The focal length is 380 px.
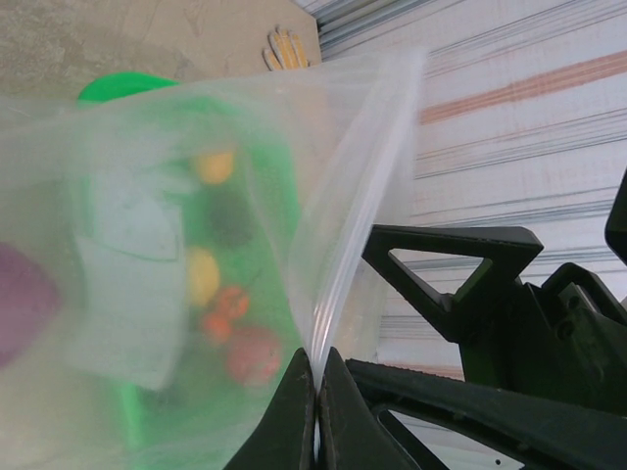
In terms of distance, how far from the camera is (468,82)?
71.2 cm

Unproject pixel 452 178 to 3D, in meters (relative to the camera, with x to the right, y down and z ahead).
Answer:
(0.278, -0.105, 0.744)

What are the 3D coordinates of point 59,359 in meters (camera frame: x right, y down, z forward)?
(-0.203, 0.103, 0.306)

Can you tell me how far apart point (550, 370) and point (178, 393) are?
0.314m

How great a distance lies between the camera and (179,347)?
35.9 centimetres

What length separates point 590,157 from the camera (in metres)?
0.625

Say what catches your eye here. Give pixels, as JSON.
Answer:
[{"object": "whitish zipper", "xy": [362, 215]}]

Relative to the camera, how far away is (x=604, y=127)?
61.2cm

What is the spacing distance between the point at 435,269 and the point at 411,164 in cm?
21.9

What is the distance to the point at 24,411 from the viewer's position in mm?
293

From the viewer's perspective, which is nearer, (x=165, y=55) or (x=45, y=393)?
(x=45, y=393)

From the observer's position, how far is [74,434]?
312 millimetres

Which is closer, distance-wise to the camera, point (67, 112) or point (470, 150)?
point (67, 112)

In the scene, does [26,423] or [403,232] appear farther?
[26,423]

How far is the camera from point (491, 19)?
2.240ft

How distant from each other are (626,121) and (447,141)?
0.274 m

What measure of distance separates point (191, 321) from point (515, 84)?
0.669m

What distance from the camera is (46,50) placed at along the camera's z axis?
35.4 cm
